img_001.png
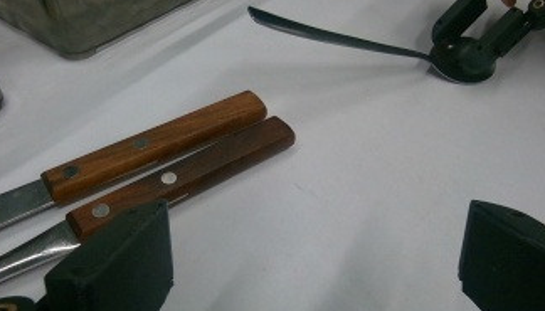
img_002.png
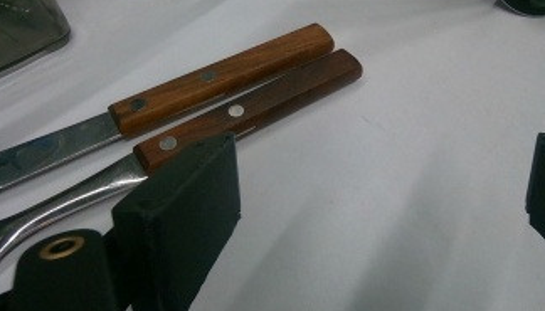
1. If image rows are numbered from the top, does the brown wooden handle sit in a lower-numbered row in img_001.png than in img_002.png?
no
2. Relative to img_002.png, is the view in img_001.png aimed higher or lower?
higher
